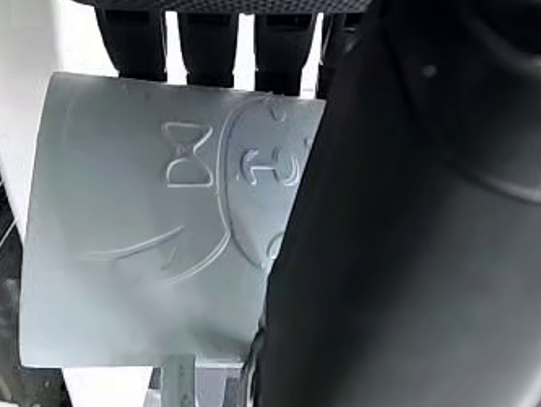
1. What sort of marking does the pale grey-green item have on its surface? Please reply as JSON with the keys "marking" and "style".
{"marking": "bow shape and curved lines", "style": "raised outline"}
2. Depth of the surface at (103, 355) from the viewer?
It's 99 millimetres away.
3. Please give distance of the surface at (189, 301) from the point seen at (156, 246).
Just about 13 millimetres.
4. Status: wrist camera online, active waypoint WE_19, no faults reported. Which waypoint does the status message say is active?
The active waypoint is WE_19.
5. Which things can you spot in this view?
I can see a pale grey-green item with a raised design, a row of black finger-like pieces and a large smooth black object.
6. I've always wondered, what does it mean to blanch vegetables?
Boil briefly, then chill in ice water.
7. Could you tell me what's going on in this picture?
A pale grey-green item with a raised cartoon-like design is seen up close, partly hidden by a large dark shape on the right, with black finger-like pieces along the top.
